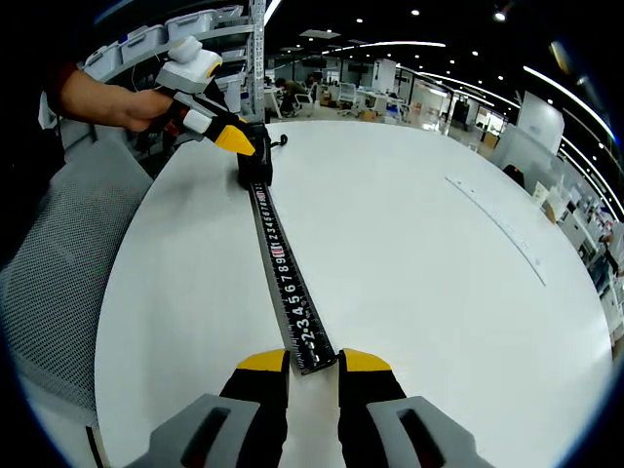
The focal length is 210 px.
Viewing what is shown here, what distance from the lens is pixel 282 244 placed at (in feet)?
0.601

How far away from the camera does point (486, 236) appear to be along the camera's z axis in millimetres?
233

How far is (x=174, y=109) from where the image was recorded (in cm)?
15.4

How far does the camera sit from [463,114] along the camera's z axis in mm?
3512

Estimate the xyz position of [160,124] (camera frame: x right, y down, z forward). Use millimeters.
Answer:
(-208, -168, 181)

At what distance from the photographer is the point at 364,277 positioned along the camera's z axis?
17.5 centimetres

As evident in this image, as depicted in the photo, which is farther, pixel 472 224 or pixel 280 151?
pixel 280 151

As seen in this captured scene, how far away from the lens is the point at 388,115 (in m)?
3.594

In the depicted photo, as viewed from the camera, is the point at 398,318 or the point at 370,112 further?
the point at 370,112

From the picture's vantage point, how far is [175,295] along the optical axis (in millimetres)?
147

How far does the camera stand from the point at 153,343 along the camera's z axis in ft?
0.375

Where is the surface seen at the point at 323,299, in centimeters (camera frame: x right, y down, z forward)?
(0.7, 4.0, 15.8)

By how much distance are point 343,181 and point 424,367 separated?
0.253 meters

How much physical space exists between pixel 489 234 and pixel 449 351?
0.739ft

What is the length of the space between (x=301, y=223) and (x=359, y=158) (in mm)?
226

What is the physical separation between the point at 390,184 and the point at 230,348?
299 millimetres

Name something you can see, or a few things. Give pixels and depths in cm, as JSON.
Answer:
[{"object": "dark metal blade", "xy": [284, 274], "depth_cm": 15.9}]

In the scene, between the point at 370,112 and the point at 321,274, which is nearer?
the point at 321,274
